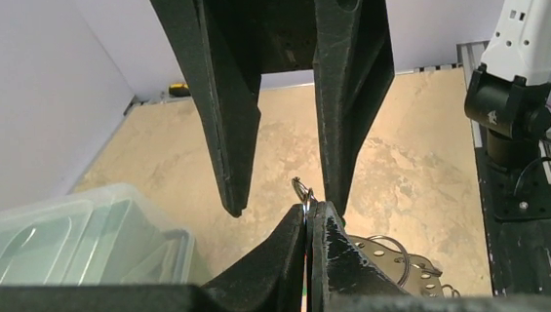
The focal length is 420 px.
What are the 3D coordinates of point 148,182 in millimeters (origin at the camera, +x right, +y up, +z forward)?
(-216, -45, 768)

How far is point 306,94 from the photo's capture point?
0.80m

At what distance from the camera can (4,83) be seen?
0.76 metres

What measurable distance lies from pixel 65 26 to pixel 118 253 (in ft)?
2.12

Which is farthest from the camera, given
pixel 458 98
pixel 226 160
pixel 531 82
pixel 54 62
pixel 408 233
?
pixel 54 62

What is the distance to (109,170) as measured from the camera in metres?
0.84

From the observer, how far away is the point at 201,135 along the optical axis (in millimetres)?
820

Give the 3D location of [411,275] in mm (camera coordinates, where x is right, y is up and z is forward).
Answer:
(156, -137, 467)

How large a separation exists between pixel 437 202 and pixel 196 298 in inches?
21.19

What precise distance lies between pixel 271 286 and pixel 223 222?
56.8 centimetres

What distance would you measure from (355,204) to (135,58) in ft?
2.09

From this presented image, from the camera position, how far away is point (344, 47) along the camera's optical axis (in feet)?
0.45

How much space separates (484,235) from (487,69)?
7.71 inches

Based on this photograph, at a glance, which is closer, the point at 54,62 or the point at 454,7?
the point at 454,7

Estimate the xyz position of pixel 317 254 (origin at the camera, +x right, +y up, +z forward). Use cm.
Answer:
(1.0, -2.3, 10.0)

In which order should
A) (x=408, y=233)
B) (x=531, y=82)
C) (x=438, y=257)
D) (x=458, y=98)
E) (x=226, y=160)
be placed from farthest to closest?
(x=458, y=98)
(x=408, y=233)
(x=438, y=257)
(x=531, y=82)
(x=226, y=160)

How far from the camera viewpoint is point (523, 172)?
1.555 feet

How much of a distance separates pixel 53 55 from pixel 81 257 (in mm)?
609

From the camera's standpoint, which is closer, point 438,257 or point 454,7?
point 438,257

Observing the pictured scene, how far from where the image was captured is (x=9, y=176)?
76.2cm

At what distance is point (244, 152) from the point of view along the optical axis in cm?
17.4

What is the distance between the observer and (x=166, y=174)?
2.524ft

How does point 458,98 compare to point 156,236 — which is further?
point 458,98
